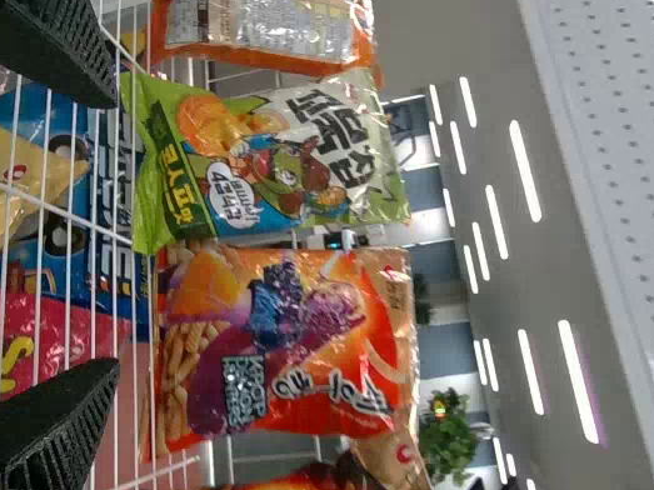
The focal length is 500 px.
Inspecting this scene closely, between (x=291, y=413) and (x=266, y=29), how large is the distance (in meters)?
0.338

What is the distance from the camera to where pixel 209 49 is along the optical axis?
1.467 feet

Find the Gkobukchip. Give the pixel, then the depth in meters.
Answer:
(265, 165), 0.408 meters

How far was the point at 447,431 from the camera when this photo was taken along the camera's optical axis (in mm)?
6162

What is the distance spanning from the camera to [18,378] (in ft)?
1.157

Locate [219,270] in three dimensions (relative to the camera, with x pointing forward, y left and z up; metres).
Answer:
(0.382, 0.083, -0.020)

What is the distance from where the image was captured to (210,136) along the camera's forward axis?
0.395 metres

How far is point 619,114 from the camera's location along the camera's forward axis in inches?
16.64

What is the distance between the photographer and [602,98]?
428 mm

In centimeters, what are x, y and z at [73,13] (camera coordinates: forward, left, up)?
(11.5, 6.1, 5.6)

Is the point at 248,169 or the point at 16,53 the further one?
the point at 248,169

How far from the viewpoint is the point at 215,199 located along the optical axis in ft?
1.252

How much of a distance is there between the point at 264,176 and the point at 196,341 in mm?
142

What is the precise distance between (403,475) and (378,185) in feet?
0.760

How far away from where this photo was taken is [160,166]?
390 millimetres

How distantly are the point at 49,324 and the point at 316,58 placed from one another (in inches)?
13.12
